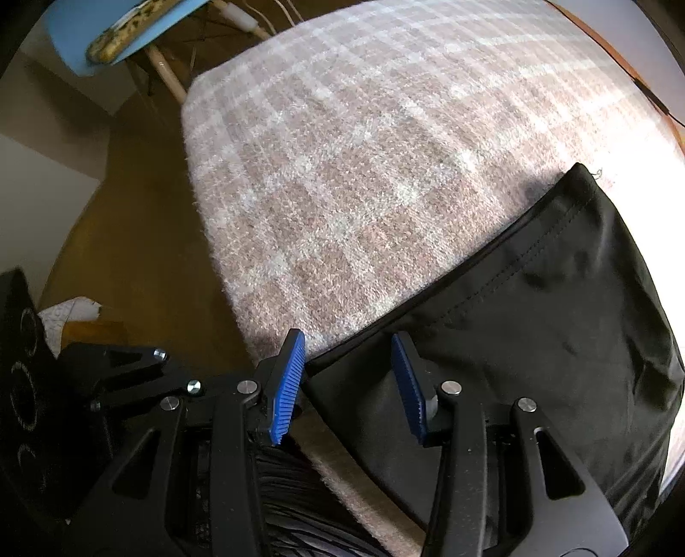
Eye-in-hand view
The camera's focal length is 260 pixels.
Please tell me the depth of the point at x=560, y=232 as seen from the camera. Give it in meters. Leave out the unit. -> 0.130
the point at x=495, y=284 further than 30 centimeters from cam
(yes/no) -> no
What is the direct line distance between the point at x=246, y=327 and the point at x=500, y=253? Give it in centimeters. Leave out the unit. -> 16.7
